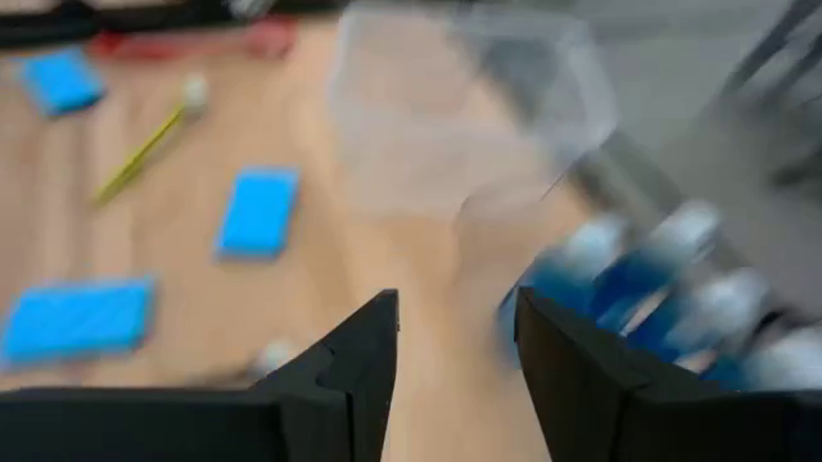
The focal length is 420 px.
Operator: How far left/right must the TCP travel to sit in line with the bright-blue sponge seen at (75, 320)? I need it in centimeters. Digits only. Use signs: + is right.
Robot: -29.8
Operator: I need the offset from my fingertips to the small blue bottle seen at (709, 316) along my own left/right, up/down and forward/back axes. I need it in centimeters. Digits only. Count right and up and forward as positive.
Robot: 17.1, -8.1, 12.4
Operator: The blue sponge seen at (252, 236): still ahead of the fingertips after they advance 47 centimetres in the direction they face?
Robot: No.
Operator: Would the gripper still be short of the bright-blue sponge seen at (75, 320) after advancing 50 centimetres in the direction it points?
Robot: No.
Operator: what sideways move puts the gripper in line with the blue sponge seen at (252, 236)? I need it in centimeters. Digits only. Use signs: + is right.
Robot: -17.3
Operator: In the wrist camera's image, what's the vertical gap between the bright-blue sponge seen at (75, 320) and the gripper's pointing direction? I need it in centimeters. Digits only. Positive means up.
Robot: -13.6
